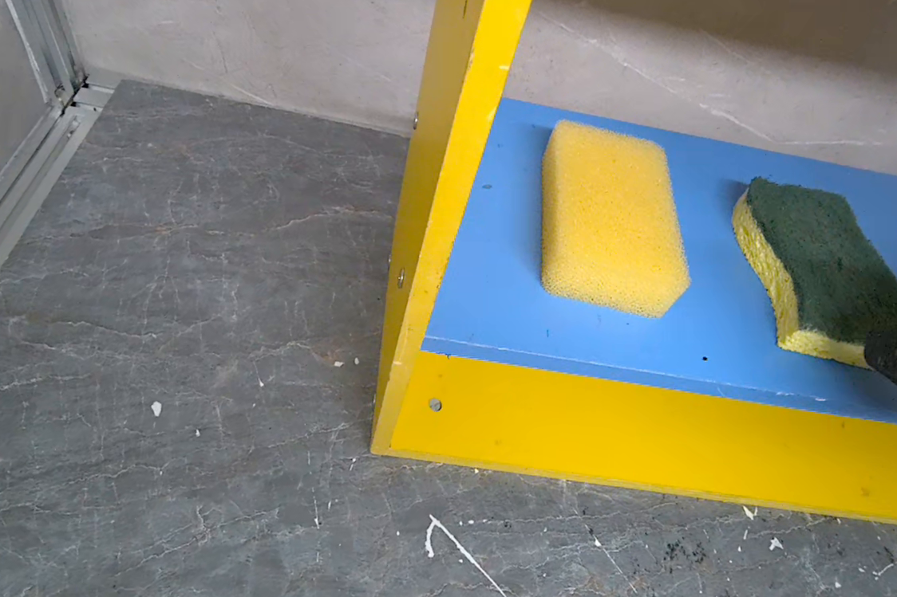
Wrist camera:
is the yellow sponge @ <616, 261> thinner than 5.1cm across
nope
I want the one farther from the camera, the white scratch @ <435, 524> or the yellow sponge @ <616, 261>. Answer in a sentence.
The white scratch is more distant.
